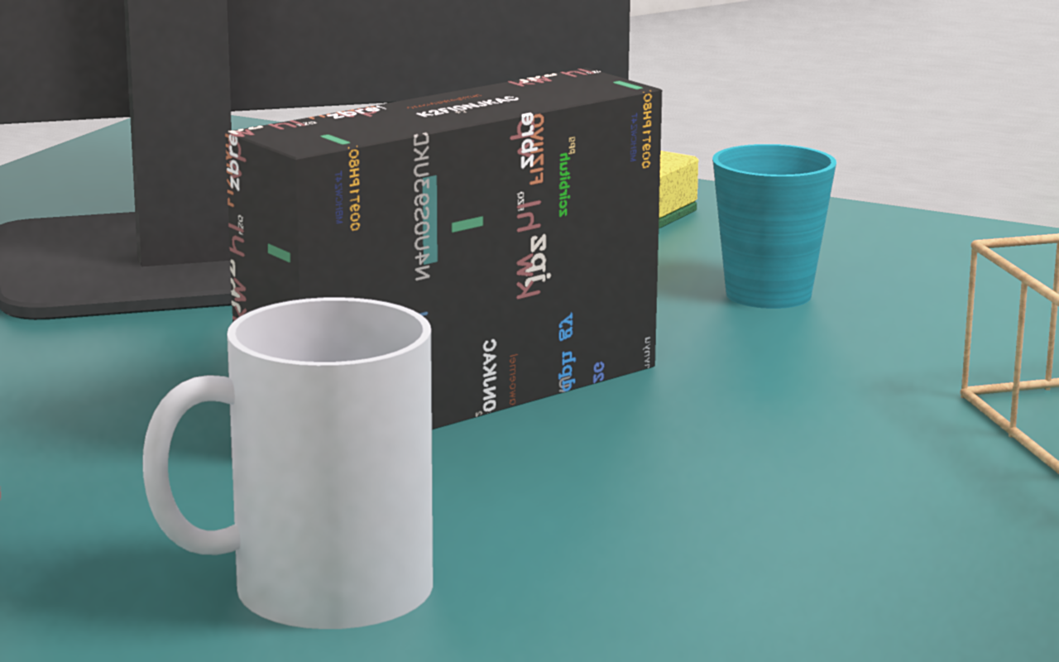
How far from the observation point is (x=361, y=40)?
4.464 ft

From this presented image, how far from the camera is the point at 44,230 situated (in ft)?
4.625

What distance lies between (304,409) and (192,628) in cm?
10.5

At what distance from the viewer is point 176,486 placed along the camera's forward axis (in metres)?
1.067

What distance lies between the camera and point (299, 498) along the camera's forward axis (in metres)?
0.915

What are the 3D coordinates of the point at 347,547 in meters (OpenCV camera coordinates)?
(-0.072, 0.086, 0.921)

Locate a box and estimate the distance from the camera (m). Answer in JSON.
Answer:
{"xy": [469, 228], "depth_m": 1.115}

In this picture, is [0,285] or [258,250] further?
[0,285]

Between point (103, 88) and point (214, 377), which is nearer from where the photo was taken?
point (214, 377)

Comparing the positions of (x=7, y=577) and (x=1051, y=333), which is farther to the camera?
(x=1051, y=333)

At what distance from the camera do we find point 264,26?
4.407ft

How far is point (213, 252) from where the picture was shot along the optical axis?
135.2cm

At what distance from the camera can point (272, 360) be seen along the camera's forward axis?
899 mm

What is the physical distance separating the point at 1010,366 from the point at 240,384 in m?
0.479

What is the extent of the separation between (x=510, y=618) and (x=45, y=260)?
0.519m

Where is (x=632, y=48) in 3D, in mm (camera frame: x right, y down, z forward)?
(220, -603, 4968)

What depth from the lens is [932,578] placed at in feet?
3.215

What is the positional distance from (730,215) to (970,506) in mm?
298

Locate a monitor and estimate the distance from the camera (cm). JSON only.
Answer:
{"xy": [218, 74], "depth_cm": 131.8}
